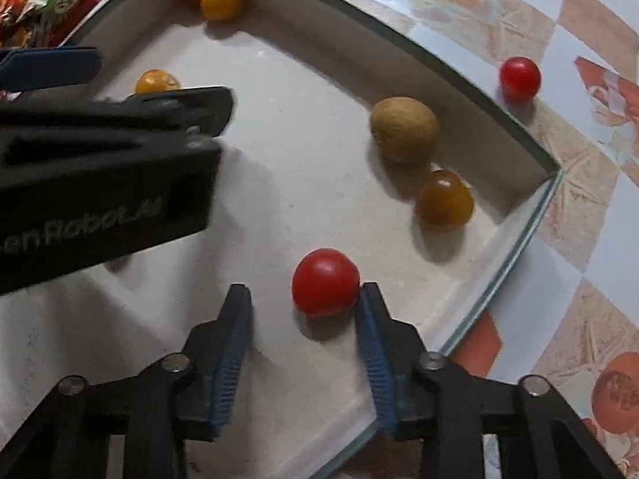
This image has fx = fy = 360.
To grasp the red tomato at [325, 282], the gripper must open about 23 millimetres.
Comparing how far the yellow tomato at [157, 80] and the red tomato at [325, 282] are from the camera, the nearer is the red tomato.
